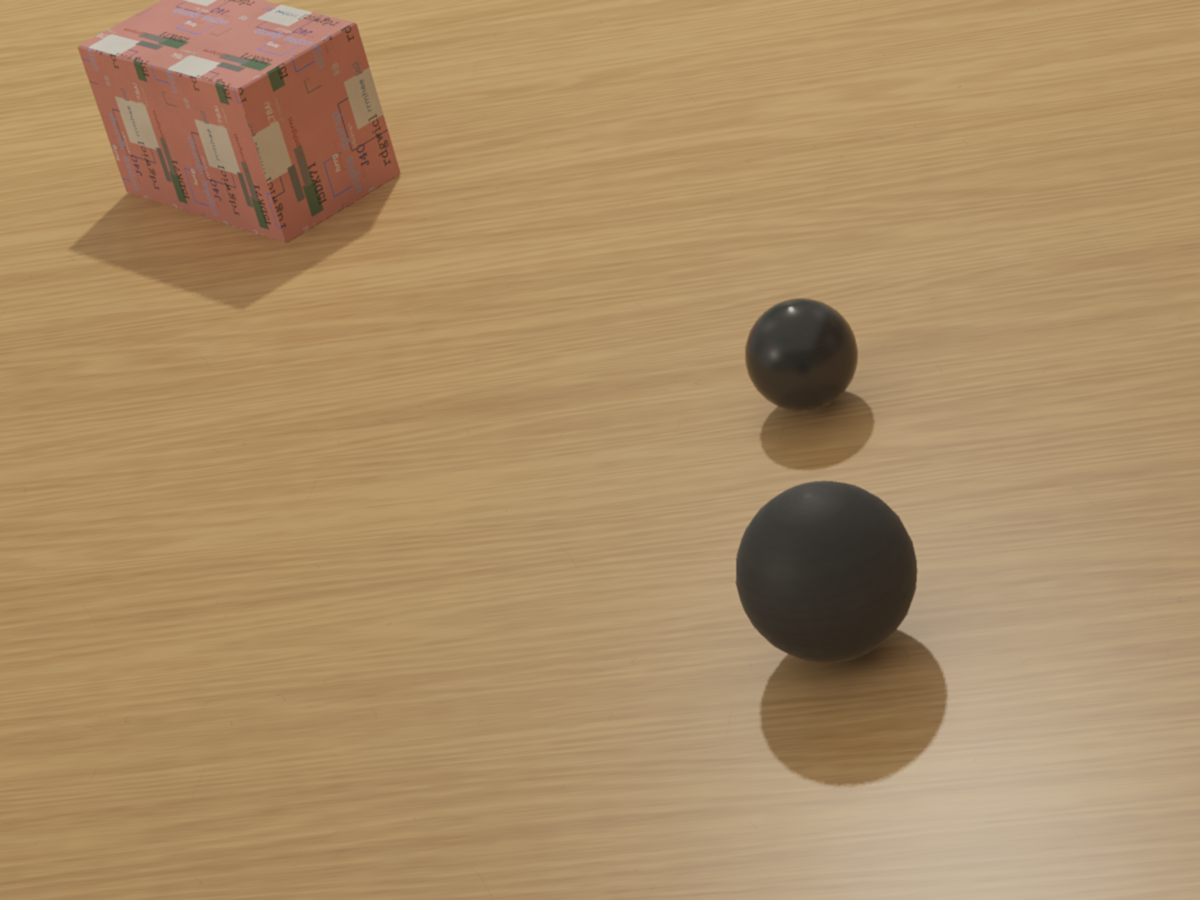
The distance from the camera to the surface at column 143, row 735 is 1.2 metres.
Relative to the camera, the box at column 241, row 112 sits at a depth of 1.4 metres.
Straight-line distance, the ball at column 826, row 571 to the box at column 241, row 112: 0.5 metres.
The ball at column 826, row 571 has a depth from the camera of 1.1 metres.
